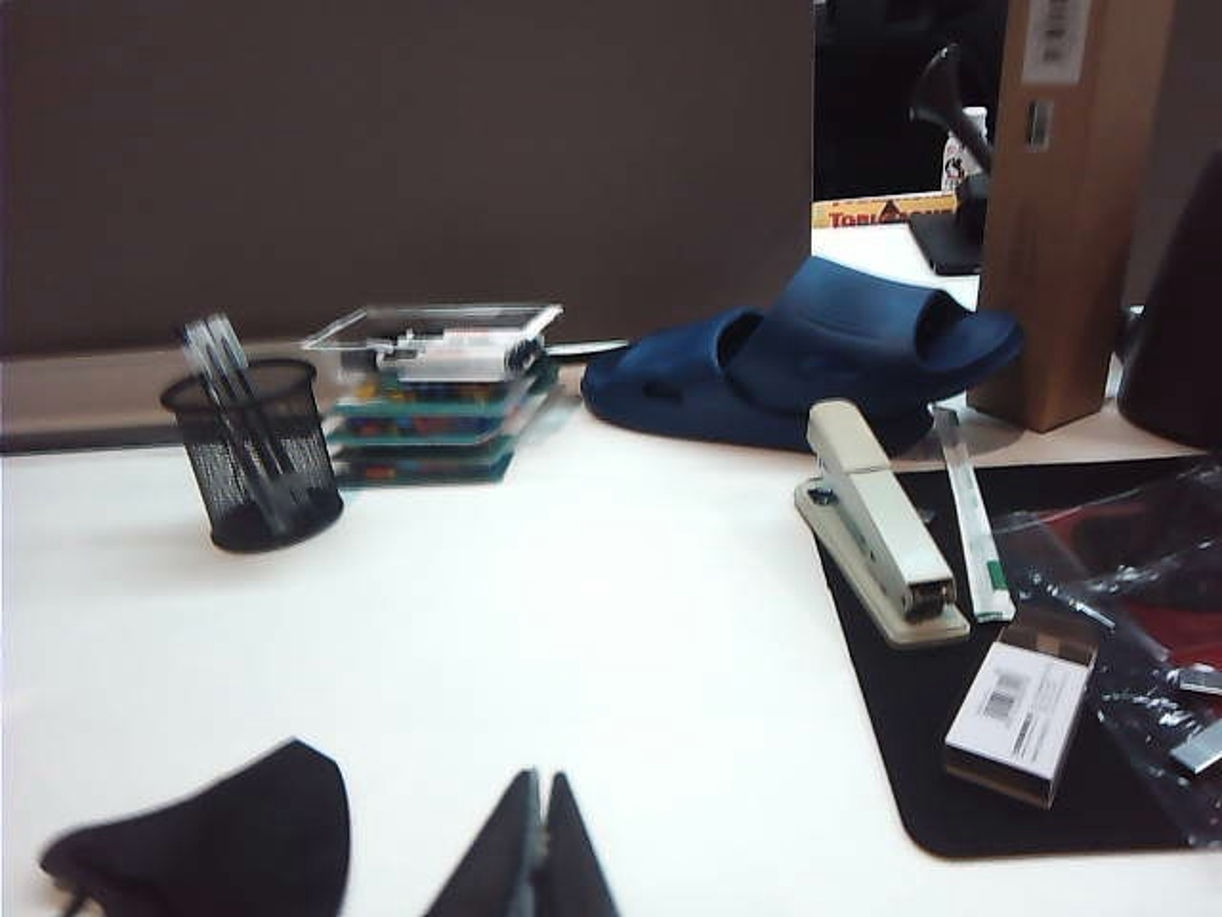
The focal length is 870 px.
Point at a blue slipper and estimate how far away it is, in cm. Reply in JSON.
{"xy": [800, 354], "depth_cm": 57.1}
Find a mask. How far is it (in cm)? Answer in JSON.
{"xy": [220, 841], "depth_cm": 33.5}
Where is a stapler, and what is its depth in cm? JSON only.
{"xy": [879, 526], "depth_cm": 41.8}
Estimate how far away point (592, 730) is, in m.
0.38
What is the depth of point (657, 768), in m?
0.35
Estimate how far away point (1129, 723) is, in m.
0.34
